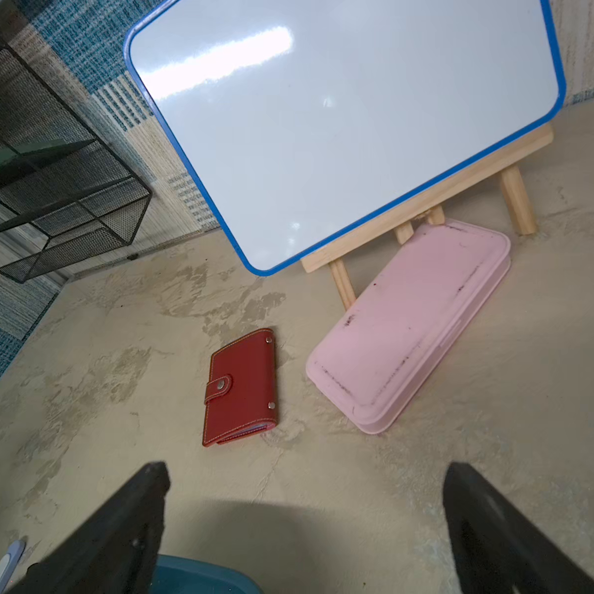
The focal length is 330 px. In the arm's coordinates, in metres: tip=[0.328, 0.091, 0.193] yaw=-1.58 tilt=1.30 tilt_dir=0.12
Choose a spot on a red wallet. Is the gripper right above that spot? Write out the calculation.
Red wallet: pixel (239, 390)
Spot straight below the gripper: (428, 583)
Offset right in the image ≈ -0.147 m
Offset up in the image ≈ 0.149 m
Image right, in the arm's axes = (cos(yaw), sin(yaw)) = (cos(-1.58), sin(-1.58)) = (-0.009, -1.000)
Image up, in the arm's axes = (-sin(yaw), cos(yaw)) = (1.000, -0.009)
Move = offset right × image right + offset up × image up = -0.147 × (-0.009, -1.000) + 0.149 × (1.000, -0.009) = (0.150, 0.146) m
Target = tip + move = (0.328, 0.091) + (0.150, 0.146) = (0.478, 0.237) m
Distance to move = √(0.150² + 0.146²) = 0.209 m
Lined up (within 0.02 m)? 0.209 ≥ 0.02, so no
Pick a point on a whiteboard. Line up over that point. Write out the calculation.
Whiteboard: pixel (322, 106)
Spot straight below the gripper: (428, 583)
Offset right in the image ≈ 0.018 m, ignoring height (the point only appears left of the landing spot because of the viewpoint)
Offset up in the image ≈ 0.261 m
Image right, in the arm's axes = (cos(yaw), sin(yaw)) = (cos(-1.58), sin(-1.58)) = (-0.009, -1.000)
Image up, in the arm's axes = (-sin(yaw), cos(yaw)) = (1.000, -0.009)
Move = offset right × image right + offset up × image up = 0.018 × (-0.009, -1.000) + 0.261 × (1.000, -0.009) = (0.261, -0.020) m
Target = tip + move = (0.328, 0.091) + (0.261, -0.020) = (0.589, 0.071) m
Distance to move = √(0.261² + (-0.020)²) = 0.262 m
Lined up before the move (within 0.02 m)? 0.262 ≥ 0.02, so no
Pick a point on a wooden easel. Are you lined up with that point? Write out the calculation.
Wooden easel: pixel (500, 162)
Spot straight below the gripper: (428, 583)
Offset right in the image ≈ 0.137 m
Offset up in the image ≈ 0.234 m
Image right, in the arm's axes = (cos(yaw), sin(yaw)) = (cos(-1.58), sin(-1.58)) = (-0.009, -1.000)
Image up, in the arm's axes = (-sin(yaw), cos(yaw)) = (1.000, -0.009)
Move = offset right × image right + offset up × image up = 0.137 × (-0.009, -1.000) + 0.234 × (1.000, -0.009) = (0.233, -0.139) m
Target = tip + move = (0.328, 0.091) + (0.233, -0.139) = (0.561, -0.048) m
Distance to move = √(0.233² + (-0.139)²) = 0.271 m
Lined up (within 0.02 m)? 0.271 ≥ 0.02, so no
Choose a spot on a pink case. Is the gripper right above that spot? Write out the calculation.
Pink case: pixel (375, 357)
Spot straight below the gripper: (428, 583)
Offset right in the image ≈ -0.002 m
Offset up in the image ≈ 0.135 m
Image right, in the arm's axes = (cos(yaw), sin(yaw)) = (cos(-1.58), sin(-1.58)) = (-0.009, -1.000)
Image up, in the arm's axes = (-sin(yaw), cos(yaw)) = (1.000, -0.009)
Move = offset right × image right + offset up × image up = -0.002 × (-0.009, -1.000) + 0.135 × (1.000, -0.009) = (0.135, 0.001) m
Target = tip + move = (0.328, 0.091) + (0.135, 0.001) = (0.463, 0.092) m
Distance to move = √(0.135² + 0.001²) = 0.135 m
Lined up (within 0.02 m)? 0.135 ≥ 0.02, so no
